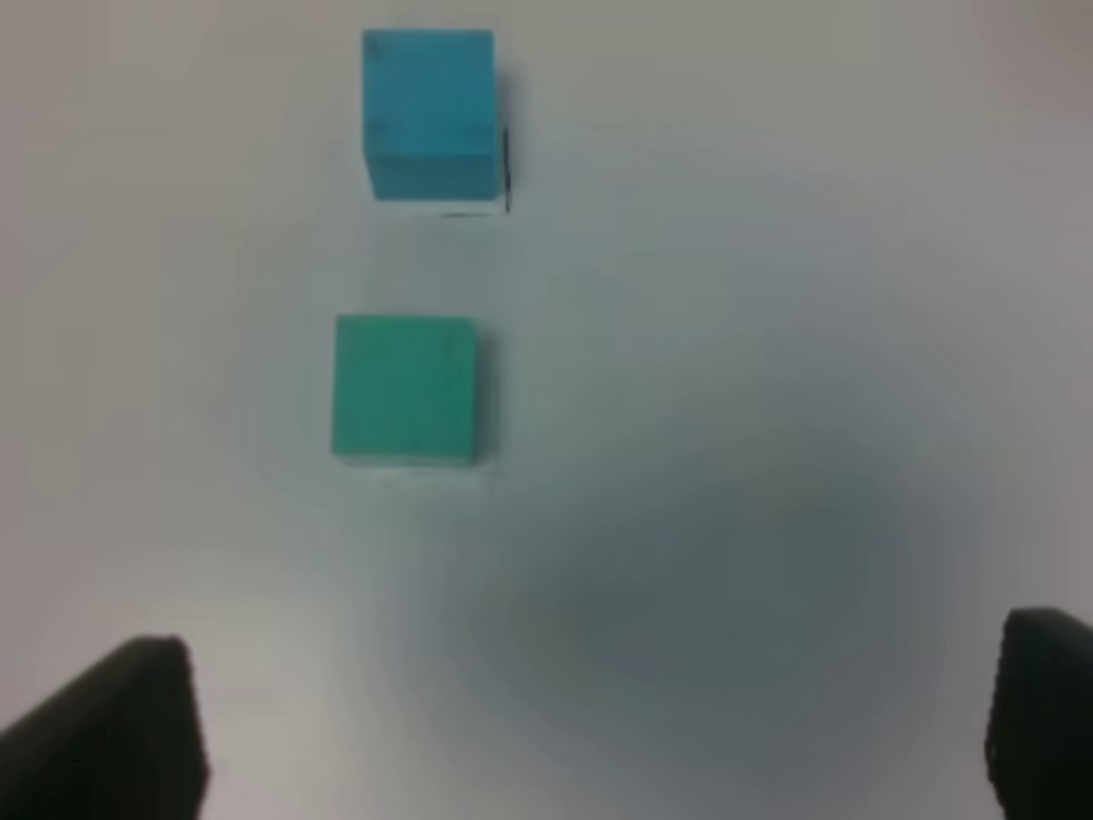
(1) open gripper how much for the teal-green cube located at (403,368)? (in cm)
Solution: 3.9 centimetres
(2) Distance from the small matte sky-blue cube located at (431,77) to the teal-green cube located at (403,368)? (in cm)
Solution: 8.8 centimetres
